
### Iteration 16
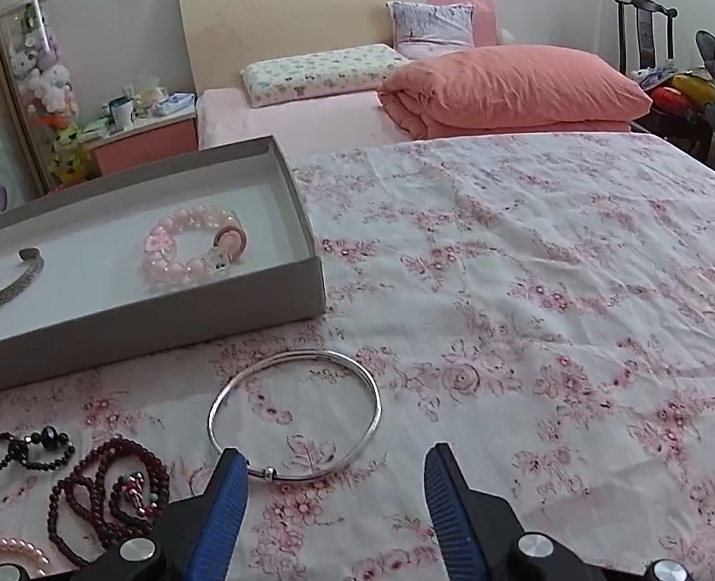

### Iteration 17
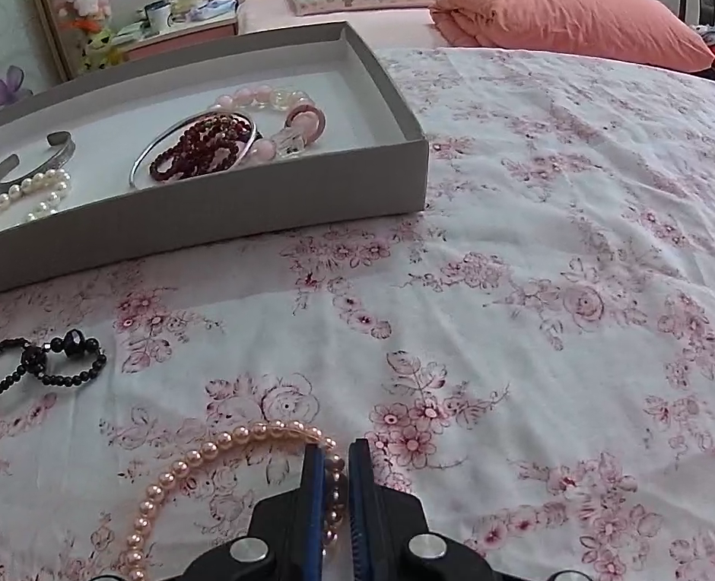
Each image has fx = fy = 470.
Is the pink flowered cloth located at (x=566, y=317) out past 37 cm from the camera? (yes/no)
No
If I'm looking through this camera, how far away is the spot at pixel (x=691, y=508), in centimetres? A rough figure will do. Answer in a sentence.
The spot at pixel (x=691, y=508) is at a depth of 11 cm.
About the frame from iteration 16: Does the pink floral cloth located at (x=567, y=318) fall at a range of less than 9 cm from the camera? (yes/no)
No
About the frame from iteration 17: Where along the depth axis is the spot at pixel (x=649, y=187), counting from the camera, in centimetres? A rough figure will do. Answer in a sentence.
Seen from the camera, the spot at pixel (x=649, y=187) lies at a depth of 22 cm.
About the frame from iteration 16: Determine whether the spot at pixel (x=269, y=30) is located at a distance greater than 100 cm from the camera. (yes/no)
Yes
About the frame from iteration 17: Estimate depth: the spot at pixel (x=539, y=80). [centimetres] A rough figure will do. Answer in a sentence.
The distance between the lens and the spot at pixel (x=539, y=80) is 31 cm.
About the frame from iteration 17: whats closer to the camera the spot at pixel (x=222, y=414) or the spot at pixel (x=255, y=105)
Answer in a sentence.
Depth-wise, of the spot at pixel (x=222, y=414) and the spot at pixel (x=255, y=105), the nearer is the spot at pixel (x=222, y=414).
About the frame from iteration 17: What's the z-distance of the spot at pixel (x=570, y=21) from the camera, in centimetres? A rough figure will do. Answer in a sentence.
The estimated depth of the spot at pixel (x=570, y=21) from the camera is 91 cm.
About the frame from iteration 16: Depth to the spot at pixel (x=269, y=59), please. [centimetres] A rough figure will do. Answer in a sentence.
The depth of the spot at pixel (x=269, y=59) is 193 cm.
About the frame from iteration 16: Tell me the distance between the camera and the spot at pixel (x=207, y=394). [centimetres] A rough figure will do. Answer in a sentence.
The distance between the lens and the spot at pixel (x=207, y=394) is 20 cm.
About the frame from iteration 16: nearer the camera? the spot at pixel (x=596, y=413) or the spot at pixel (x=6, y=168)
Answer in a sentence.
Comparing the spot at pixel (x=596, y=413) and the spot at pixel (x=6, y=168), the smaller distance from the camera belongs to the spot at pixel (x=596, y=413).
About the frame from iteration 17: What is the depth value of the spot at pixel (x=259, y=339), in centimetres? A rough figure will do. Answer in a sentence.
The photo places the spot at pixel (x=259, y=339) at a depth of 16 cm.
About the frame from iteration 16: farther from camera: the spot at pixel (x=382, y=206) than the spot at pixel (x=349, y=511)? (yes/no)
Yes
